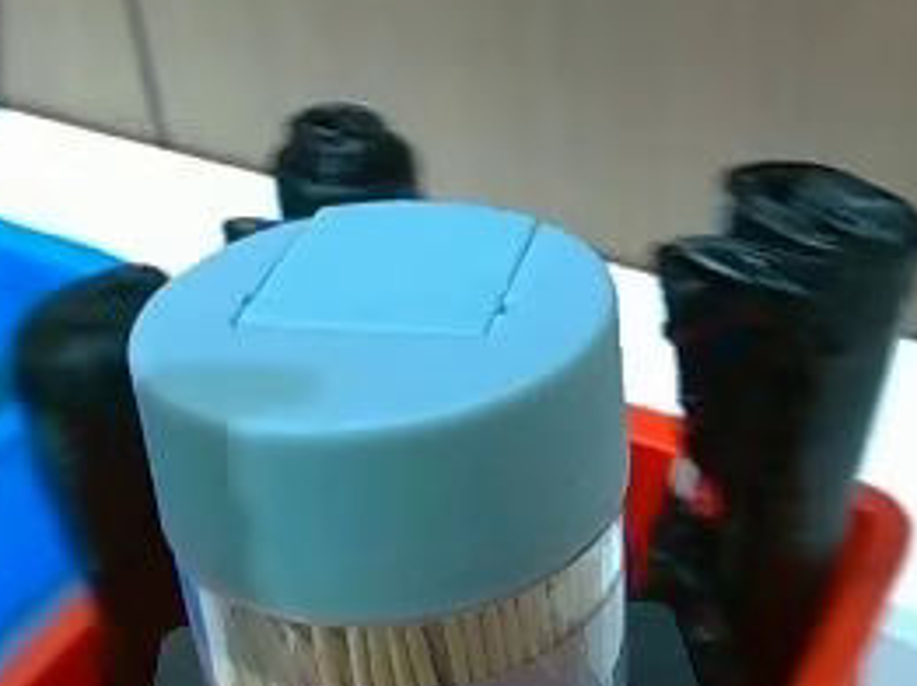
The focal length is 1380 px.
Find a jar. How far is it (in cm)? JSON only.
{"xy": [383, 418], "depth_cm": 10.5}
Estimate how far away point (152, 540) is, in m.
0.293
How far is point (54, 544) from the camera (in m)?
0.436
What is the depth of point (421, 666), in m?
0.114
